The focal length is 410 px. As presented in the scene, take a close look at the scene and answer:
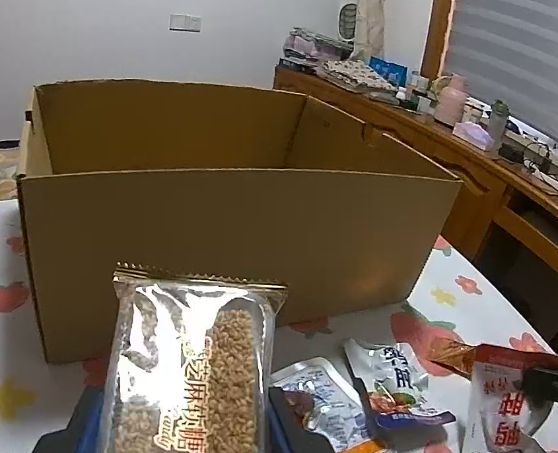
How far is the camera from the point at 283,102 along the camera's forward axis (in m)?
0.46

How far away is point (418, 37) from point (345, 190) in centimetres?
211.8

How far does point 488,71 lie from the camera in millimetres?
1695

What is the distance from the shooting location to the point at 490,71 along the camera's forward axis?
1681mm

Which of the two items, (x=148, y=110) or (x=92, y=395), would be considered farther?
(x=148, y=110)

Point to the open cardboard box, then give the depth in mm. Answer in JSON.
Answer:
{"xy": [222, 213], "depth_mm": 203}

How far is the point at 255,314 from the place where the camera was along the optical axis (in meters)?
0.13

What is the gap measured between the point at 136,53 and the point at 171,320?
2.14 meters

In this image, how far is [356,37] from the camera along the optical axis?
208.1cm

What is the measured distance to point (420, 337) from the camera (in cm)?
32.0

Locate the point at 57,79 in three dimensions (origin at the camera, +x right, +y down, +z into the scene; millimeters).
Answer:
(-1064, -800, 1745)

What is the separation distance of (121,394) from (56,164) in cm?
32.8

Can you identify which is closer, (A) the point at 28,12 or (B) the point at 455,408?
(B) the point at 455,408

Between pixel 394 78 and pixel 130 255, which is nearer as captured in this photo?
pixel 130 255

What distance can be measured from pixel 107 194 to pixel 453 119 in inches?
70.15

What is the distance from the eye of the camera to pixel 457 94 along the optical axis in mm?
1632

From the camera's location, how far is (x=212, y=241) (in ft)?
0.69

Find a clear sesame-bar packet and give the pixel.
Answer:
(189, 418)

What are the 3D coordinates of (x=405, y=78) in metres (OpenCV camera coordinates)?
(0.700, -0.800, 2.002)
